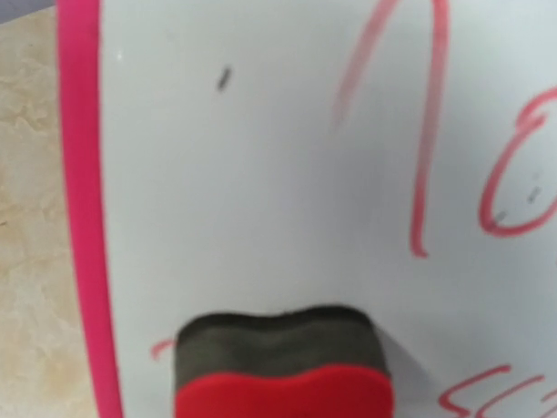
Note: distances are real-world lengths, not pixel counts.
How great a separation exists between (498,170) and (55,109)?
1.109 feet

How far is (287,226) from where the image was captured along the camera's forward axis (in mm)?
75

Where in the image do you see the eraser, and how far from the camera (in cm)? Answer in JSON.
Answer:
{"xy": [282, 393], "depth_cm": 7.0}

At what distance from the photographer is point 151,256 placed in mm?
73

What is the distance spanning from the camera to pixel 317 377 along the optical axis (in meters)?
0.07

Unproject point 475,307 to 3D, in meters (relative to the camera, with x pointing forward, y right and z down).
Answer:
(0.089, 0.040, 0.020)

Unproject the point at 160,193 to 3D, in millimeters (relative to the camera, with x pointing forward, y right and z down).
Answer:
(67, -17, -2)

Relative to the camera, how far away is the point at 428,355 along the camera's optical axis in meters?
0.10

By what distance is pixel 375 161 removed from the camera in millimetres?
70

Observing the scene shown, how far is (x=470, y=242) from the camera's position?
0.08 m

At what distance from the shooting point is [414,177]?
0.07 meters

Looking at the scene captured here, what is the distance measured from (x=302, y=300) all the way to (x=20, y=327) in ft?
0.76

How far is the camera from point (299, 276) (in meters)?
0.08

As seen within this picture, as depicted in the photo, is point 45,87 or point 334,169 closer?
point 334,169

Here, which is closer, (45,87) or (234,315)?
(234,315)

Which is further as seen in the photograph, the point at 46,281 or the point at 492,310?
the point at 46,281
